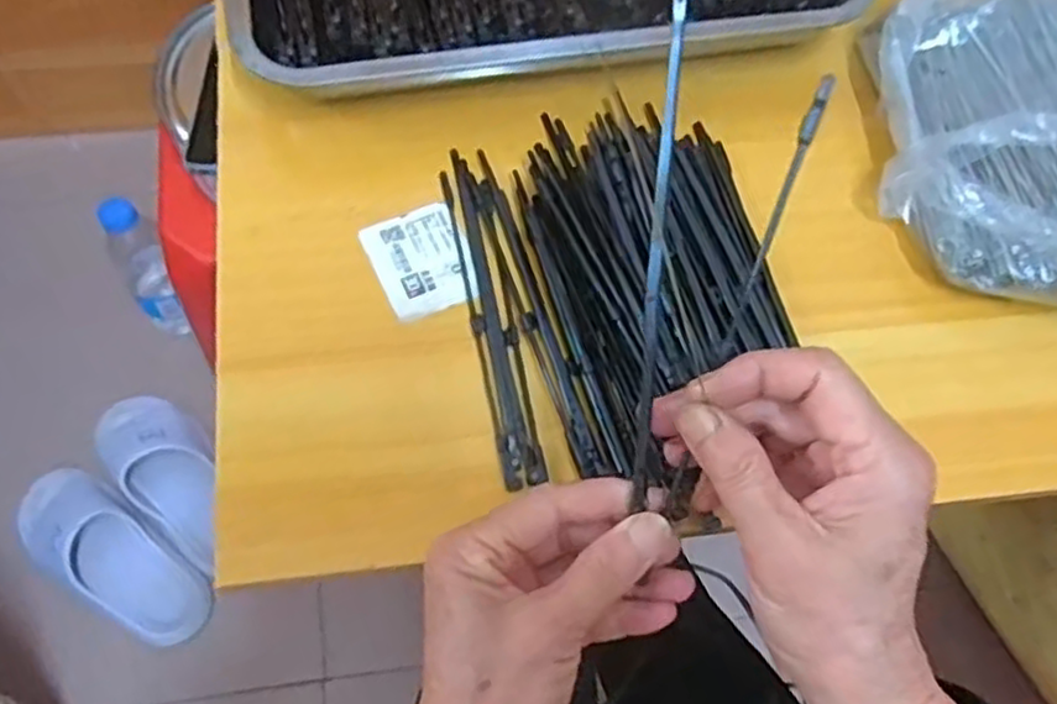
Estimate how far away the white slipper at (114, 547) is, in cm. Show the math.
Edges: (30, 488), (194, 637)
Real size across the view ~ 22.4 cm
Size in pixels = sqrt((194 - 30)**2 + (637 - 488)**2) = 222 px
Focal length ~ 810 px
Distance = focal length * real size / size in pixels = 810 * 22.4 / 222 = 81.7 cm
